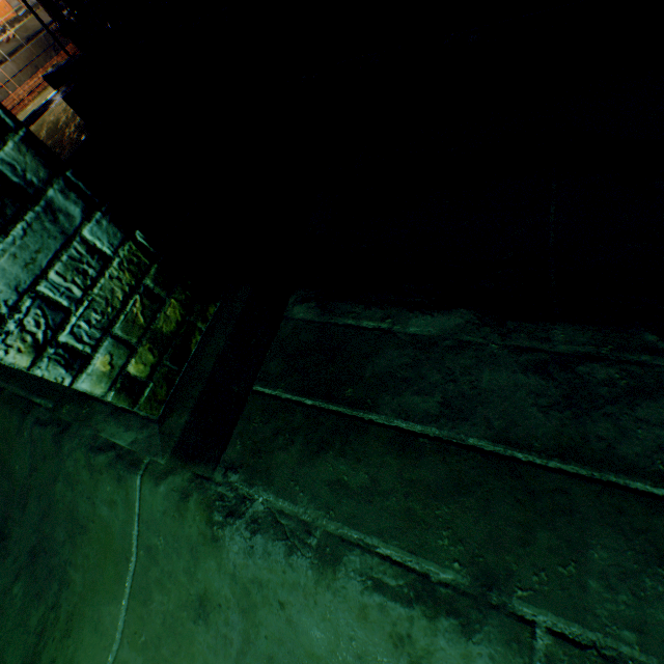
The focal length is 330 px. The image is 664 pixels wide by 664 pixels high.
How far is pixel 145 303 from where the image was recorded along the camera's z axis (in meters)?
0.93

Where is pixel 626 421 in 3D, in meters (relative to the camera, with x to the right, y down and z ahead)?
(0.72, 0.22, 0.81)

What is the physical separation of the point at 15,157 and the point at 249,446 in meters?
0.93

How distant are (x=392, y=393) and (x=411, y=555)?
423mm

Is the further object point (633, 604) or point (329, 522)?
point (329, 522)

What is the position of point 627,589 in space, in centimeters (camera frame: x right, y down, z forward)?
(60, 53, 68)

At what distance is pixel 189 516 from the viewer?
110cm

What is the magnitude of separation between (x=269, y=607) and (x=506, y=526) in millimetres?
706

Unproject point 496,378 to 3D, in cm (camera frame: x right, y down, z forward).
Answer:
(48, 13, 96)

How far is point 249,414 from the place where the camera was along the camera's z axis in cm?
118

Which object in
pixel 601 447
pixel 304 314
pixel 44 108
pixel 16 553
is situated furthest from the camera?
pixel 44 108

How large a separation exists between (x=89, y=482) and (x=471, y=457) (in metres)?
1.47

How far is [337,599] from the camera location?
0.86 m

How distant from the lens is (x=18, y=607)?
4.77ft

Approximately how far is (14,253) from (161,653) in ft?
4.39

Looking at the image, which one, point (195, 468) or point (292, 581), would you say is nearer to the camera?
point (292, 581)

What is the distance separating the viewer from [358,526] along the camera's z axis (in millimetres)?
896

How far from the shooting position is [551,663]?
665 mm

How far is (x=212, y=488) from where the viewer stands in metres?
1.09

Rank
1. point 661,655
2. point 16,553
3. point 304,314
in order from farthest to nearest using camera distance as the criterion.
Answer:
1. point 16,553
2. point 304,314
3. point 661,655

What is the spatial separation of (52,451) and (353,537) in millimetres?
1437

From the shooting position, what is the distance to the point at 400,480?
3.01ft

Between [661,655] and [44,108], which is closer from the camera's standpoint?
[661,655]
